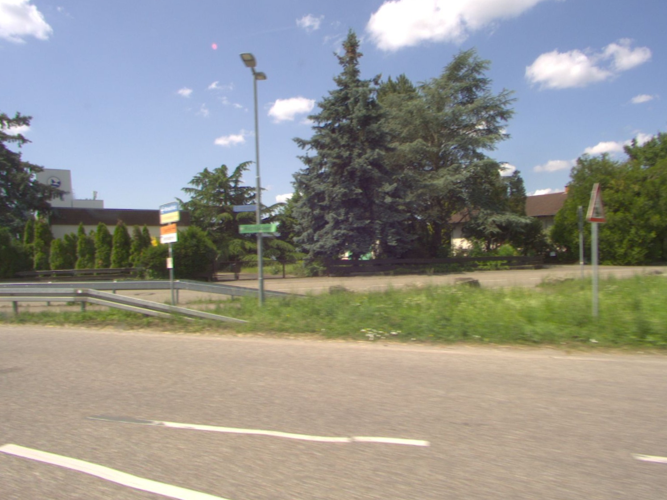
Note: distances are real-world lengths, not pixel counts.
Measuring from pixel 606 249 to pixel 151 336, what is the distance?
36183mm

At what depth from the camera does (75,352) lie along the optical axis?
24.2 feet

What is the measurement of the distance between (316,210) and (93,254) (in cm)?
1225

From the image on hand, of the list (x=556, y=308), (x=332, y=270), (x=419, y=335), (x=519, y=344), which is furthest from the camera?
(x=332, y=270)

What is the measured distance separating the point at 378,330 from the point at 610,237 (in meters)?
33.3

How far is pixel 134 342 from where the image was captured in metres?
8.21

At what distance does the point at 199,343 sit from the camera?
26.3ft

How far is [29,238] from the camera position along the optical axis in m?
23.4

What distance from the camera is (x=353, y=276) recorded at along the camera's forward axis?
2536cm

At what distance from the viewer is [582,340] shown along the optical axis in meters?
7.49

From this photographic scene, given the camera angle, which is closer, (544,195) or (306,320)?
(306,320)

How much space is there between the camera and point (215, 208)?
1872 inches

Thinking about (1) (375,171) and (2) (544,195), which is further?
(2) (544,195)

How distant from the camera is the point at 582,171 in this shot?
120 ft

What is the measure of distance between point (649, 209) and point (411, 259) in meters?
20.5

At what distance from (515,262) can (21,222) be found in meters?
30.7

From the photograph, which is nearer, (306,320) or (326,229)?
(306,320)

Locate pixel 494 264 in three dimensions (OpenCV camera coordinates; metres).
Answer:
(10.67, 0.90, 28.88)

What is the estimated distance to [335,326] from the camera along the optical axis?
9.07 m

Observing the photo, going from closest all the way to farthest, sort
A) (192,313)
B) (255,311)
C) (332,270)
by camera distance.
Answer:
(192,313), (255,311), (332,270)

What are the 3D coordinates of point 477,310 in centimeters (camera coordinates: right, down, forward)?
(303, 122, 913)

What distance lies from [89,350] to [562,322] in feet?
28.3

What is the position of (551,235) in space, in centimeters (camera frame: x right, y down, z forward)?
(1936, -120, 3861)
